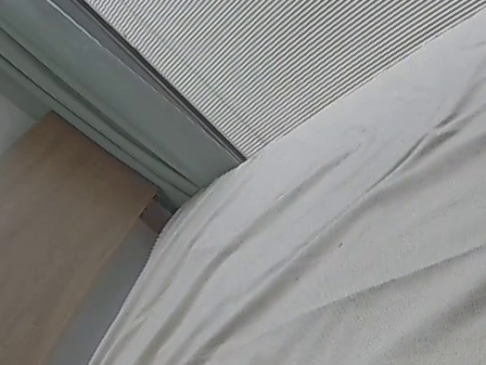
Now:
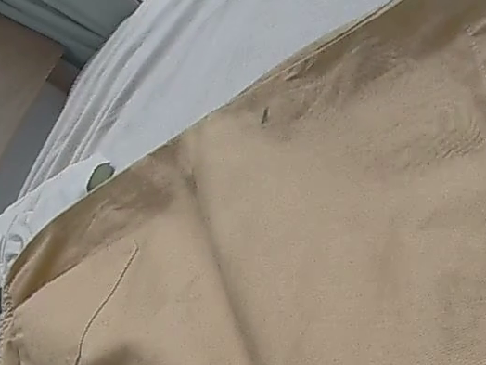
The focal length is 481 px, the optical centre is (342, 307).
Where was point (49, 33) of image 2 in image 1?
[145, 174]
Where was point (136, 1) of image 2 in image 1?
[235, 158]
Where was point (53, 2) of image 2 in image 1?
[151, 146]
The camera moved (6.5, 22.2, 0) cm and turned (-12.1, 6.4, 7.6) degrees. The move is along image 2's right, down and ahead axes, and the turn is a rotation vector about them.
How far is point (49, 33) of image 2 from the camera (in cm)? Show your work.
In image 1: (145, 174)
Lens distortion: too large to triangulate
Depth by eye ~ 110.9 cm
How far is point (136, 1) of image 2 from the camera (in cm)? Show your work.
In image 1: (235, 158)
Lens distortion: too large to triangulate
Depth by eye ~ 109.7 cm
